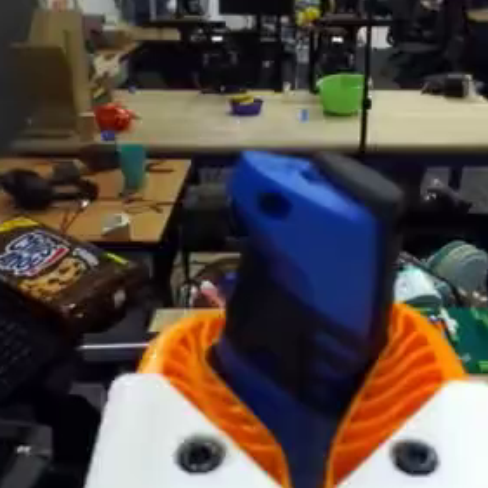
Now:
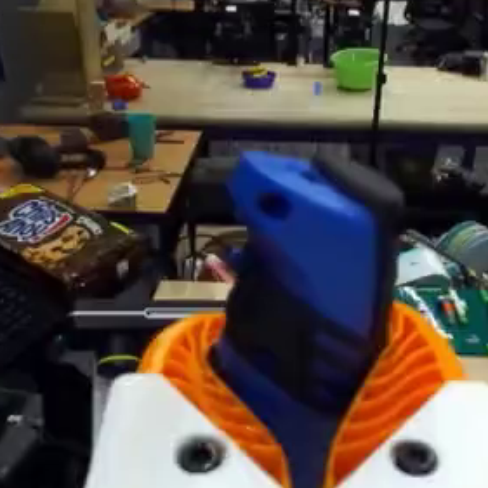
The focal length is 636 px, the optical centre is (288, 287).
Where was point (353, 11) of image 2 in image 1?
[336, 38]
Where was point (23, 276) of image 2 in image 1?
[21, 309]
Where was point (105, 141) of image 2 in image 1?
[96, 172]
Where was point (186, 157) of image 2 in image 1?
[177, 185]
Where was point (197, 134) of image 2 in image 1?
[187, 163]
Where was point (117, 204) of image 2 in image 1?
[111, 234]
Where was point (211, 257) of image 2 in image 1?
[205, 284]
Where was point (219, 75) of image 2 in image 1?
[207, 104]
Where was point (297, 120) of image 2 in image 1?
[286, 146]
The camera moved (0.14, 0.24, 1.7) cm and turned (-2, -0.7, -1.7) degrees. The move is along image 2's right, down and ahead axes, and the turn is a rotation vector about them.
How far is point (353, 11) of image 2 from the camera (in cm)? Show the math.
In image 1: (336, 38)
Lens distortion: small
Without the rotation = (336, 38) rotated by (2, 0.7, 1.7) degrees = (352, 13)
Disparity in y = 13 - 11 = 2 px, too small to triangulate
Depth by eye ≈ 326.3 cm
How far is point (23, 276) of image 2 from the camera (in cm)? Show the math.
In image 1: (21, 309)
Lens distortion: small
Without the rotation = (21, 309) rotated by (2, 0.7, 1.7) degrees = (30, 279)
Disparity in x = 30 - 23 = 7 px, too small to triangulate
Depth by eye ≈ 85.8 cm
